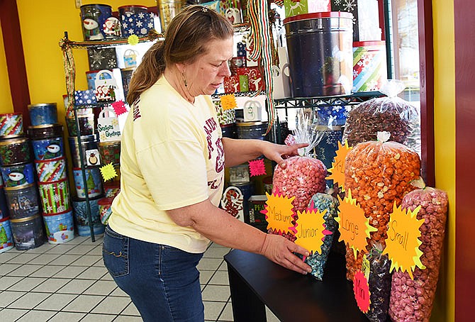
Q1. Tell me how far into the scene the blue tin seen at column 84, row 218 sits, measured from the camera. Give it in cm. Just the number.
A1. 479.1

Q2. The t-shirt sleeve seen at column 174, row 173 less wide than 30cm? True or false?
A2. true

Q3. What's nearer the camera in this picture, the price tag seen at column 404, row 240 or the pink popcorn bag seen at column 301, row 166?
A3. price tag

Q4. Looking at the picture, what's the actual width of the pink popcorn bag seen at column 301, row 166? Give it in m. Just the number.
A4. 0.156

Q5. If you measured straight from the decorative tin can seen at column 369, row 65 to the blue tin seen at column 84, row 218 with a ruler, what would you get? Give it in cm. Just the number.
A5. 261.6

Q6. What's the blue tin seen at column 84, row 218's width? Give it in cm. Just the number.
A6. 17.7

